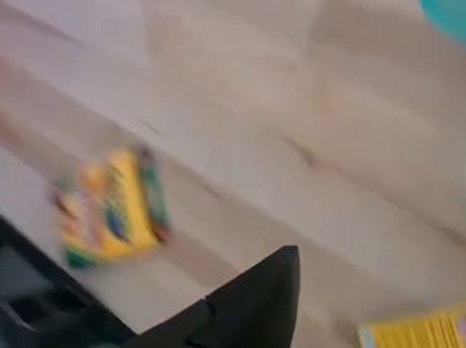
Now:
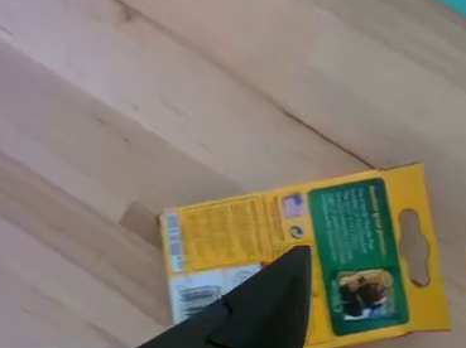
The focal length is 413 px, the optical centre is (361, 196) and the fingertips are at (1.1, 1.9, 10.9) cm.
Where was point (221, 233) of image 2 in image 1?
[408, 347]
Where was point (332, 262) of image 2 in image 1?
out of view
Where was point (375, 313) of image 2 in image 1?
out of view
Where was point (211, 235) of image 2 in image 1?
out of view
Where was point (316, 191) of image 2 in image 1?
out of view
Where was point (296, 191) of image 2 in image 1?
out of view
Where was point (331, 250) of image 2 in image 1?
out of view
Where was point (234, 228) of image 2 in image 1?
[417, 343]
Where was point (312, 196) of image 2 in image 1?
out of view
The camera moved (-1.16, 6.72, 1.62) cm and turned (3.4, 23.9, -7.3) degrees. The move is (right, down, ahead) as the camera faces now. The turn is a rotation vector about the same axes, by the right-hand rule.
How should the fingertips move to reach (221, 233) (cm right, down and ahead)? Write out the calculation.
Same point in image 1: (408, 347)
Lens distortion: small
With the camera's turn undone = (408, 347) rotated by (-3.4, -23.9, 7.3) degrees = (207, 378)
Shift in y = 378 − 233 = 145 px
Pixels from centre = 378 − 196 = 182 px
Depth = (focal length × move down − pixels from centre × move ahead) / shift = (413 × 6.72 − 182 × 1.62) / 145 = (2775.36 − 294.84) / 145 = 2480.52 / 145 = 17.1 cm
Right of the camera = (x − centre x) × depth / focal length = (221 − 361) × 17.1 / 413 = -5.8 cm
Down from the camera = (y − centre y) × depth / focal length = (233 − 196) × 17.1 / 413 = 1.5 cm
From the fingertips = (right, down, depth) − fingertips = (-5.8, 1.5, 17.1) − (1.1, 1.9, 10.9) = (-6.9, -0.4, 6.2) cm
If I closed now, would that point be between the fingertips? no
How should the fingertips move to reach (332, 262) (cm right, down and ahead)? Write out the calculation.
Same point in image 1: out of view, so can't triangulate
Depth by eye ≈ 16.7 cm
Right of the camera = (x − centre x) × depth / focal length = (332 − 361) × 16.7 / 413 = -1.2 cm
Down from the camera = (y − centre y) × depth / focal length = (262 − 196) × 16.7 / 413 = 2.7 cm
From the fingertips = (right, down, depth) − fingertips = (-1.2, 2.7, 16.7) − (1.1, 1.9, 10.9) = (-2.3, 0.8, 5.8) cm
If I closed now, would that point be between the fingertips? no
